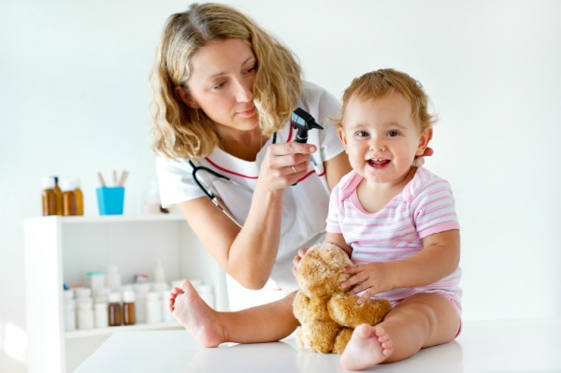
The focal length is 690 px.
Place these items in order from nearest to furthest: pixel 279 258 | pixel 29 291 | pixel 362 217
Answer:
pixel 362 217 → pixel 279 258 → pixel 29 291

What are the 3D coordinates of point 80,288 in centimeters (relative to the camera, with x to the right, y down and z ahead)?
(-90, 46, 310)

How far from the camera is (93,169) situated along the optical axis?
3.41 m

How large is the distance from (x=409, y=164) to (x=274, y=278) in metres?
0.61

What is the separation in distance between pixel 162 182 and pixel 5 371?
200 cm

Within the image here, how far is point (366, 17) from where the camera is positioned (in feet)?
11.7

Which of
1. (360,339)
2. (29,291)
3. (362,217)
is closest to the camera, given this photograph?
(360,339)

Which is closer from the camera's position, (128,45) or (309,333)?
(309,333)

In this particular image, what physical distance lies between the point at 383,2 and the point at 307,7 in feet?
1.31

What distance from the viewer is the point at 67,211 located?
10.1 feet

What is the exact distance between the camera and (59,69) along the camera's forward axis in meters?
3.36

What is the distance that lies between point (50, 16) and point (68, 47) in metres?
0.16

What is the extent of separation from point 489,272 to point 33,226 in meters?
2.21

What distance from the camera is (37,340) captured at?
309cm

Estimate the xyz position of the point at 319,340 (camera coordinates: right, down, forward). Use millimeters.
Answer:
(63, 251, 1120)

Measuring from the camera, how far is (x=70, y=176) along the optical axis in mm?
3369

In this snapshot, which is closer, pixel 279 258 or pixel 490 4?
pixel 279 258

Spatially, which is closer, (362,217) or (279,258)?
(362,217)

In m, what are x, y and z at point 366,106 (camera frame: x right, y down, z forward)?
(0.15, -0.14, 1.23)

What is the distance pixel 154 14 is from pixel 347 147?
2.46 meters

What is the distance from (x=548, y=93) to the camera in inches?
132

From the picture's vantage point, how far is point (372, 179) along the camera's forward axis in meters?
1.26

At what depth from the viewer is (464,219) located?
348 cm
